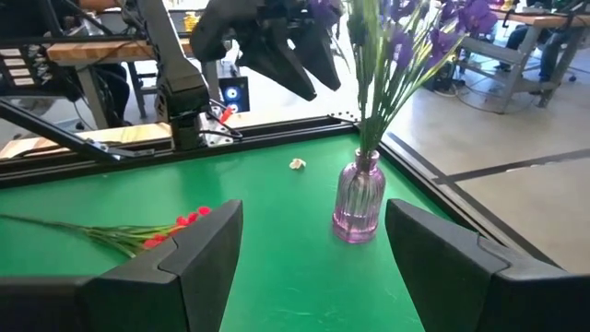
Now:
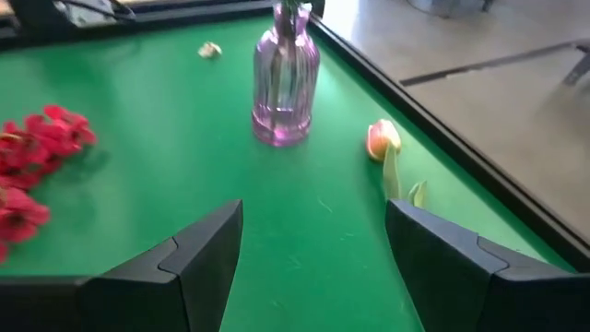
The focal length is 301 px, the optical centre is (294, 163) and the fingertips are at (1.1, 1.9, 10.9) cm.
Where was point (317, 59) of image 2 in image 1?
[384, 183]
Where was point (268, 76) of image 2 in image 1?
[348, 192]
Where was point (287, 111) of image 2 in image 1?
[361, 217]
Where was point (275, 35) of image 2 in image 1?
[354, 168]
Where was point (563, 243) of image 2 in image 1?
out of view
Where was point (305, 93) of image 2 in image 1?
[375, 206]
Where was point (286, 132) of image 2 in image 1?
[359, 233]
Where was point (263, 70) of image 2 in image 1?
[344, 188]
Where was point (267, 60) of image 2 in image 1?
[348, 182]
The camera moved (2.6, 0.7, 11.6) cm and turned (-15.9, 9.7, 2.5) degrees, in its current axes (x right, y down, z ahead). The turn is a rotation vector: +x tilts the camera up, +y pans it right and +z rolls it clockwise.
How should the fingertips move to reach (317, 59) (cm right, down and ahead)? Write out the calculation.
Match in image 1: (384, 183)
Lens distortion: small
Without the rotation = (384, 183) rotated by (15.9, -9.7, -2.5) degrees = (331, 96)
Shift in y = 96 − 59 = 37 px
Pixels from centre = 96 − 163 = -67 px
Depth = (focal length × move down − pixels from centre × move ahead) / shift = (301 × 0.7 − (-67) × 11.6) / 37 = (210.7 − (-777.2)) / 37 = 987.9 / 37 = 26.7 cm
Right of the camera = (x − centre x) × depth / focal length = (317 − 294) × 26.7 / 301 = 2.0 cm
Down from the camera = (y − centre y) × depth / focal length = (59 − 163) × 26.7 / 301 = -9.2 cm
Offset = (right, down, depth) − fingertips = (2.0, -9.2, 26.7) − (1.1, 1.9, 10.9) = (0.9, -11.1, 15.8) cm
Between the fingers? no
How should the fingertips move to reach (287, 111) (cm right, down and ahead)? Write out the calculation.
Match in image 1: (361, 217)
Lens distortion: small
Without the rotation = (361, 217) rotated by (15.9, -9.7, -2.5) degrees = (309, 131)
Shift in x = 309 − 287 = 22 px
Pixels from centre = 309 − 294 = 15 px
Depth = (focal length × move right − pixels from centre × move ahead) / shift = (301 × 2.6 − 15 × 11.6) / 22 = (782.6 − 174) / 22 = 608.6 / 22 = 27.7 cm
Right of the camera = (x − centre x) × depth / focal length = (287 − 294) × 27.7 / 301 = -0.6 cm
Down from the camera = (y − centre y) × depth / focal length = (111 − 163) × 27.7 / 301 = -4.8 cm
Offset = (right, down, depth) − fingertips = (-0.6, -4.8, 27.7) − (1.1, 1.9, 10.9) = (-1.7, -6.7, 16.8) cm
Between the fingers? no
